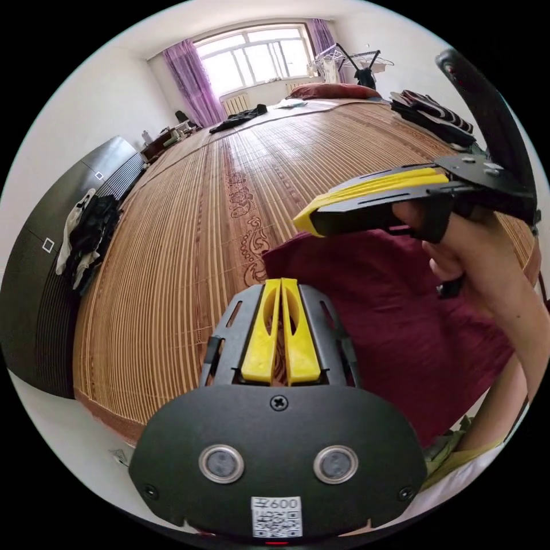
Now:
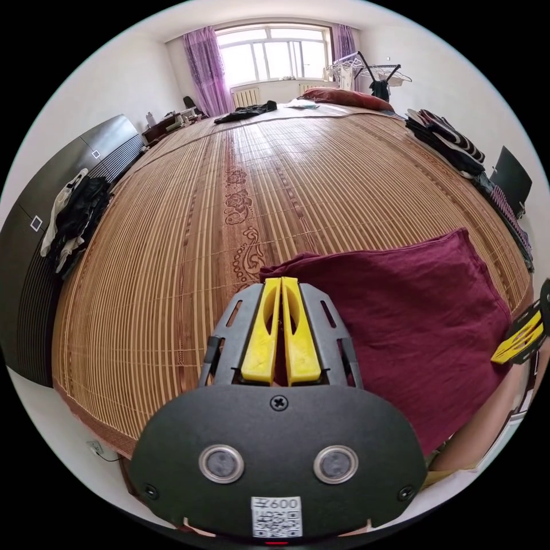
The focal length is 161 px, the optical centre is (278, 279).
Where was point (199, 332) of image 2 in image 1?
[215, 310]
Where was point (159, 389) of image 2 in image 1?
[179, 370]
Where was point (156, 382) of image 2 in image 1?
[176, 364]
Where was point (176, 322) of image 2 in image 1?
[193, 306]
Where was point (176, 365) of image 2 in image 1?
[195, 344]
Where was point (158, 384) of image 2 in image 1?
[178, 365]
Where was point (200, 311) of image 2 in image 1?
[215, 292]
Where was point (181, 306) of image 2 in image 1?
[198, 291]
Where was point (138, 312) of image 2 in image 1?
[158, 304]
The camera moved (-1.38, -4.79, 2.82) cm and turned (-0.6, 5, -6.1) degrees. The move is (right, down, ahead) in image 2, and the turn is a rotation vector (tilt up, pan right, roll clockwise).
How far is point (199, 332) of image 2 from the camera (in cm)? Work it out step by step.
Same point in image 1: (215, 310)
Lens distortion: too large to triangulate
Depth ≈ 24.6 cm
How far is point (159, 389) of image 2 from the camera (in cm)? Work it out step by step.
Same point in image 1: (179, 370)
Lens distortion: too large to triangulate
Depth ≈ 20.0 cm
